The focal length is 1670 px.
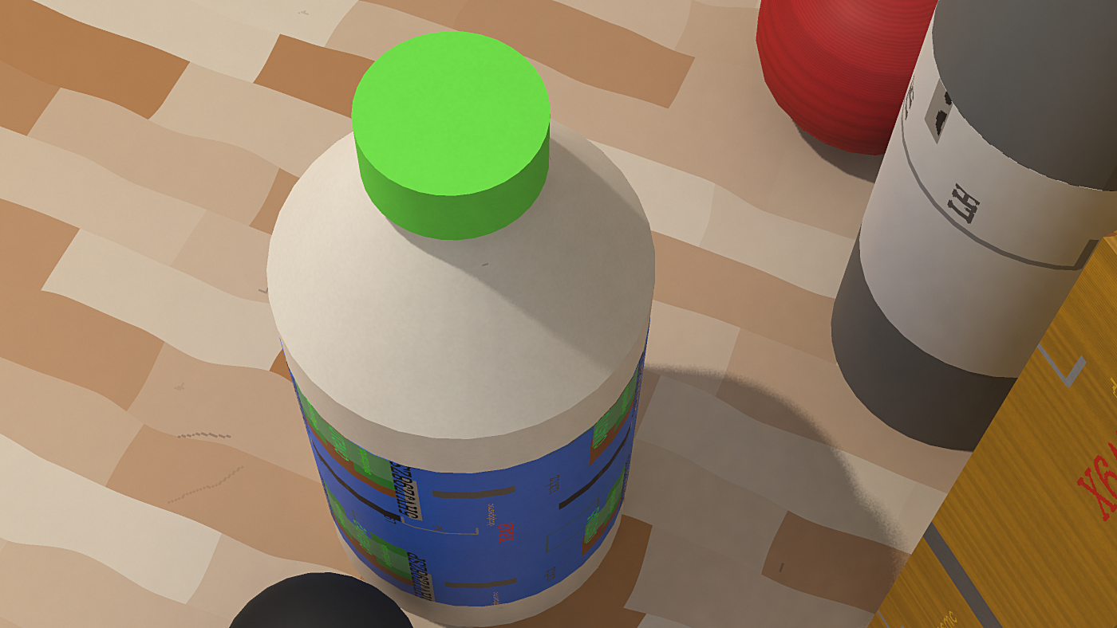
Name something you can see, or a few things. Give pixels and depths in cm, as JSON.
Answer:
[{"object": "bottle", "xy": [466, 333], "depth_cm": 26.8}]

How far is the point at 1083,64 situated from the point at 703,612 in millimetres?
158

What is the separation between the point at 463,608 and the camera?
358 mm

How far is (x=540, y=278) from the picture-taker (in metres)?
0.269

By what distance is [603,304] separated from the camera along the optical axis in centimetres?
27.9

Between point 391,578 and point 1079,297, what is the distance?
0.580ft

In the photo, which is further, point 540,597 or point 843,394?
point 843,394

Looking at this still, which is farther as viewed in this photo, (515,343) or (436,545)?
(436,545)

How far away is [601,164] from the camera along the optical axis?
11.58 inches

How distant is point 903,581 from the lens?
0.333 metres

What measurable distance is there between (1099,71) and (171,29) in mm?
263

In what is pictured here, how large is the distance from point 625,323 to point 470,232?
0.040 metres

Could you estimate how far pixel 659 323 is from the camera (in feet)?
1.332

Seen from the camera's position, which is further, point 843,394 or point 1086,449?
point 843,394

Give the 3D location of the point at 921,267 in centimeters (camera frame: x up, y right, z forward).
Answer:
(0.9, 7.3, 33.8)

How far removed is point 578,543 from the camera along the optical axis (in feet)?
1.137

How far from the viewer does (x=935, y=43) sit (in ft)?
0.990

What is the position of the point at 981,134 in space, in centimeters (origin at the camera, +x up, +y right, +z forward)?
(3.2, 7.5, 29.4)
